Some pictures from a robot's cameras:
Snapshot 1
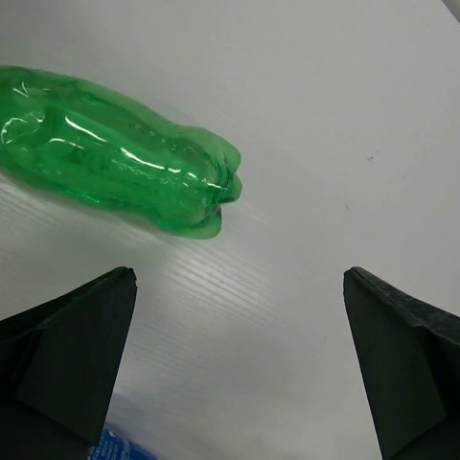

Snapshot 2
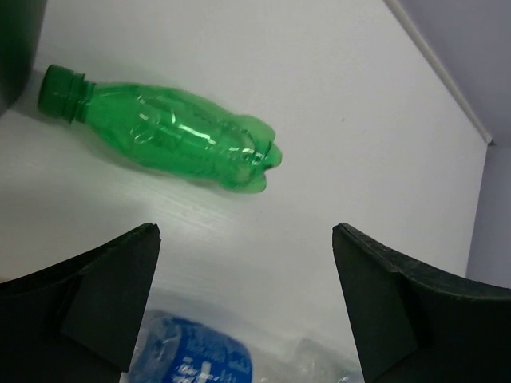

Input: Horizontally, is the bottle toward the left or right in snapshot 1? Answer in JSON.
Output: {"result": "left"}
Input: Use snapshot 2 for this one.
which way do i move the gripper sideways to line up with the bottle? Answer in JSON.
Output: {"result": "left"}
